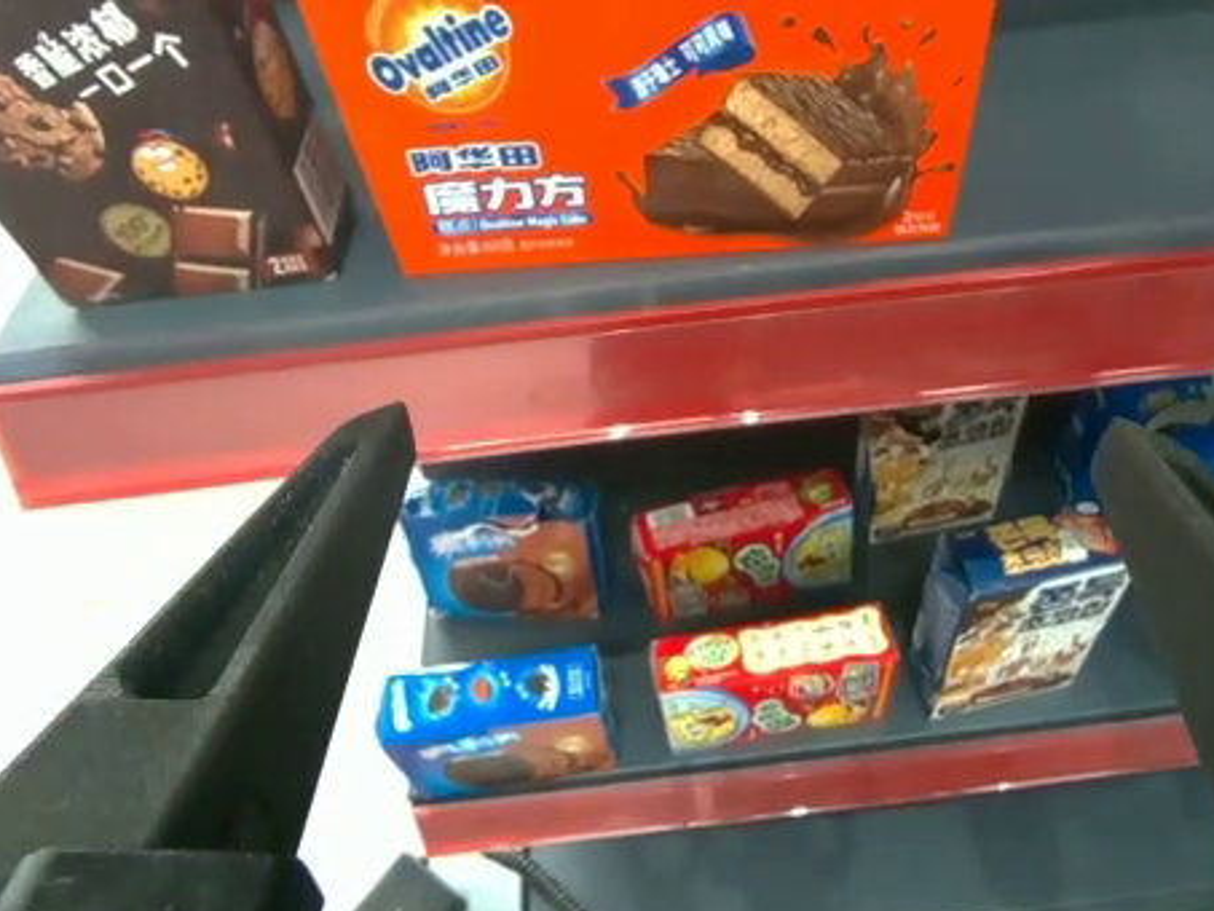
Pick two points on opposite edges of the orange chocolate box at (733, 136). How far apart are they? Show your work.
True size ≈ 18.1 cm
Endpoints: (352, 136), (968, 136)
Size in the image = 968 − 352 = 616 px
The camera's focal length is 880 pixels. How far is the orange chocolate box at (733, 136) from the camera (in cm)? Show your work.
Depth = focal length × true size ÷ size in the image = 880 × 18.1 ÷ 616 = 25.9 cm
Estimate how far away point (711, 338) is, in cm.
28.2
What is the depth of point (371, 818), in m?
1.14
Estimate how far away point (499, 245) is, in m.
0.28
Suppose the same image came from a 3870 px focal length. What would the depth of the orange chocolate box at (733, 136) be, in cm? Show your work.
Depth = focal length × true size ÷ size in the image = 3870 × 18.1 ÷ 616 = 113.7 cm
